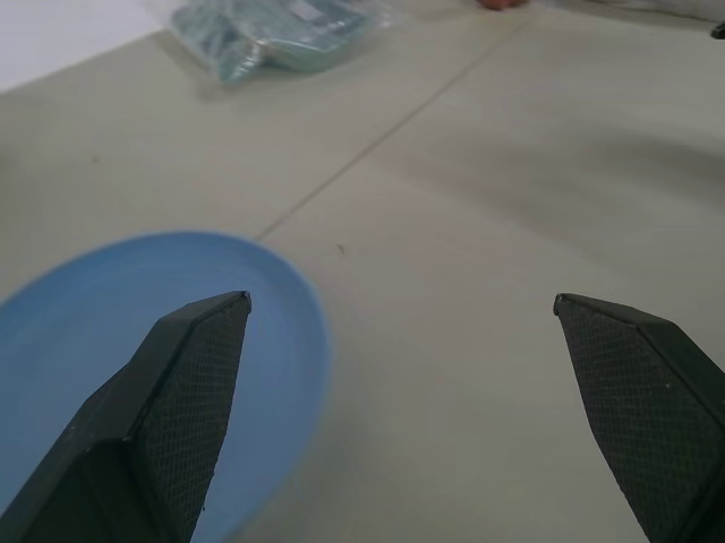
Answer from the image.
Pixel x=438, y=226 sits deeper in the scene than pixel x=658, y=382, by 24.2 centimeters.
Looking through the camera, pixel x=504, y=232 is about 30.5 centimeters away.
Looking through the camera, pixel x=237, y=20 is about 47.0 centimeters away.
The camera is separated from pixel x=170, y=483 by 6.3 centimeters.
